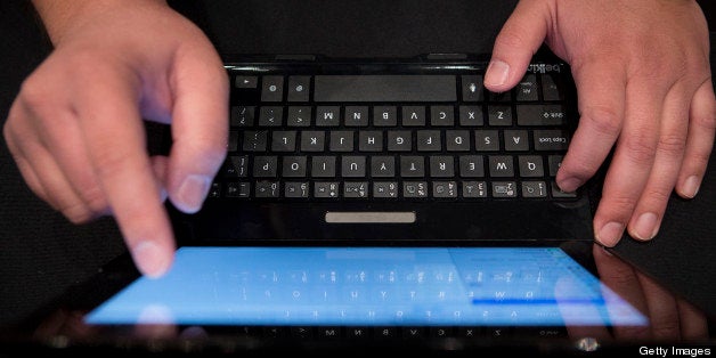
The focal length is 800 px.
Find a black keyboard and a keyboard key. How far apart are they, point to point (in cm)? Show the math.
Black keyboard: at (395, 132), depth ≈ 41.6 cm
Keyboard key: at (384, 88), depth ≈ 42.6 cm
Offset across the image ≈ 2.5 cm
Depth offset = 42.6 - 41.6 = 1.0 cm
Distance = √(offset across the image² + depth offset²) = √(2.5² + 1.0²) = 2.7 cm
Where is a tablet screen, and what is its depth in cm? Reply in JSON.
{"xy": [367, 292], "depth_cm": 34.7}
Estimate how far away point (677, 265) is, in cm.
41.8
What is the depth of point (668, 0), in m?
0.448
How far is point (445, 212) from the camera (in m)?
0.404
